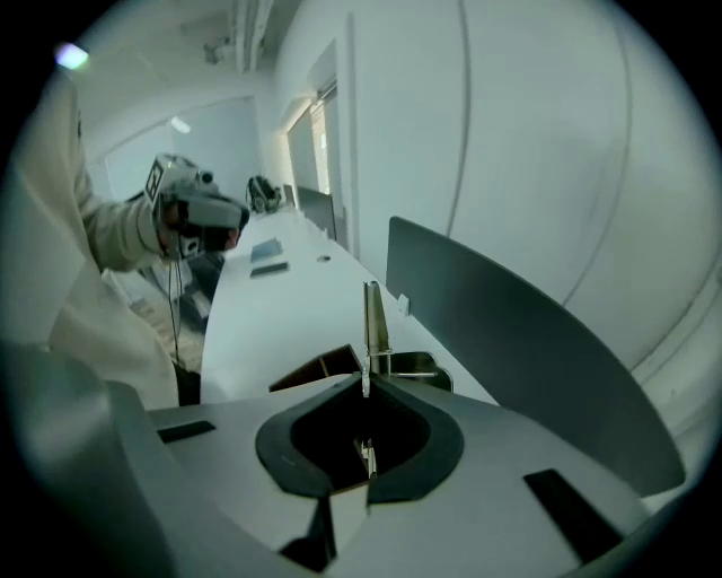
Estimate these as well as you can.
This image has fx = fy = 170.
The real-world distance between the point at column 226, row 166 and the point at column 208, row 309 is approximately 229.6 cm.
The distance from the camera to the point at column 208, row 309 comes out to 74.3 cm.
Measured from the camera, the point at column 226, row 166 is 167.7 cm away.
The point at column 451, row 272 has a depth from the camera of 30.3 cm.
